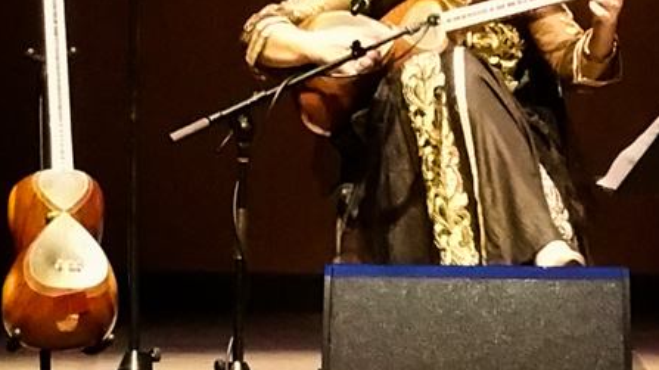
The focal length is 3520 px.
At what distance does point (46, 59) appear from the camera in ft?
24.6

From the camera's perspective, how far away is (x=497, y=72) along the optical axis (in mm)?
7017

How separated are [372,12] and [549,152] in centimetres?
57

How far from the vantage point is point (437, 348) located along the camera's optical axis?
557cm

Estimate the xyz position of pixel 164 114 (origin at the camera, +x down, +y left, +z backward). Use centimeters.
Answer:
(-24, 55, -1183)

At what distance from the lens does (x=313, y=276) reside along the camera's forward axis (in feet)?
39.1

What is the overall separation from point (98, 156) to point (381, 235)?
5.12 meters

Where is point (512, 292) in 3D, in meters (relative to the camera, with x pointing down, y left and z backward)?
(0.17, -0.29, -5.56)

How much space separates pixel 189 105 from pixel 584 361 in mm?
6319

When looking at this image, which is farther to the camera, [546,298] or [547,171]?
[547,171]

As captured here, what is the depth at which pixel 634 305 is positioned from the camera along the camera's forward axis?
465 inches

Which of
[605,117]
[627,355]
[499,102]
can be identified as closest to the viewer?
[627,355]

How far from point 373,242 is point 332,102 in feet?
1.09

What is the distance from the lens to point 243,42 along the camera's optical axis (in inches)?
285

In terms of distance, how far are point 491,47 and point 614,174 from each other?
0.47 metres

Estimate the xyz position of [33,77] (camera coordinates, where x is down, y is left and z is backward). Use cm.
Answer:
(-36, 99, -1188)

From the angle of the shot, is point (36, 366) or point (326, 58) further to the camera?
point (36, 366)

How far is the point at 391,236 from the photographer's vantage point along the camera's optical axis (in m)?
6.75

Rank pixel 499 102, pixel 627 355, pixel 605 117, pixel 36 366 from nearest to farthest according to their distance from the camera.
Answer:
1. pixel 627 355
2. pixel 499 102
3. pixel 36 366
4. pixel 605 117

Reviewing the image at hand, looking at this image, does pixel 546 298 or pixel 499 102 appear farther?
pixel 499 102

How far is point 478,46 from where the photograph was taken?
7.11m

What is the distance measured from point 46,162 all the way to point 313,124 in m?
1.06

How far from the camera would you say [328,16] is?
703cm
